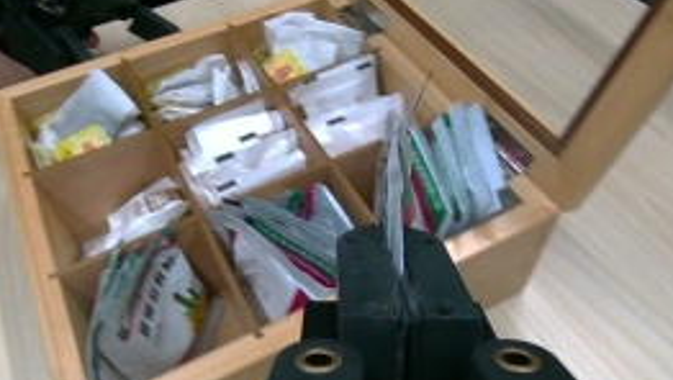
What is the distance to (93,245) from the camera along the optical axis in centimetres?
32.4

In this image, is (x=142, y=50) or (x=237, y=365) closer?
(x=237, y=365)

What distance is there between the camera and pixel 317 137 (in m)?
0.317

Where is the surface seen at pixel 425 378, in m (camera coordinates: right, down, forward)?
(0.013, 0.027, 0.077)

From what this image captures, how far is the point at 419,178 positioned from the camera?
0.271 metres

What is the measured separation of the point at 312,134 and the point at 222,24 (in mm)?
124

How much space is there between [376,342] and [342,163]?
8.38 inches

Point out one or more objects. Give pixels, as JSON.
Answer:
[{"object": "sachet", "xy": [389, 201]}]

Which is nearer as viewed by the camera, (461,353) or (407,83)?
(461,353)

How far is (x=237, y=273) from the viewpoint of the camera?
0.895ft

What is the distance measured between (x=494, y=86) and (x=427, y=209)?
0.268ft

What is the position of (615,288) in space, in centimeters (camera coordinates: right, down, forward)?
(16.1, 5.7, 31.8)

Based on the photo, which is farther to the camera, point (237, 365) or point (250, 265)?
point (250, 265)

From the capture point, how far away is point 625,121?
0.773 feet

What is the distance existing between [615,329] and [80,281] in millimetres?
277

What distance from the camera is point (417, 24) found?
339 mm

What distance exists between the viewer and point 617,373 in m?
0.284

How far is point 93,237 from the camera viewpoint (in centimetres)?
33.1
